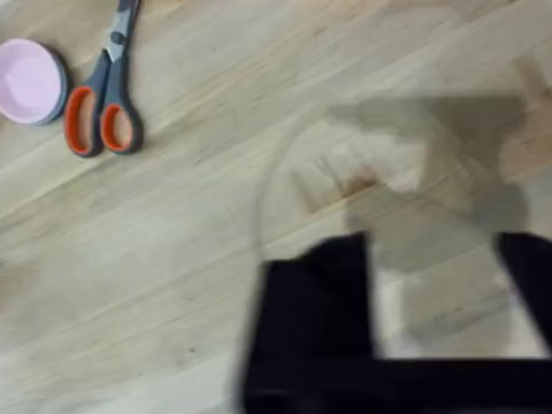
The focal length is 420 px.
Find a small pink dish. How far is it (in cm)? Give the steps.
Pixel: (24, 78)
Endpoints: (27, 39), (27, 123)
Size in pixels = 123 - 39 = 84 px
True size ≈ 8.0 cm
Distance from the camera = focal length × true size / size in pixels = 420 × 8.0 / 84 = 40.0 cm
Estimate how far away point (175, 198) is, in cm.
41.9
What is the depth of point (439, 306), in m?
0.40
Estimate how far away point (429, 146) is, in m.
0.38
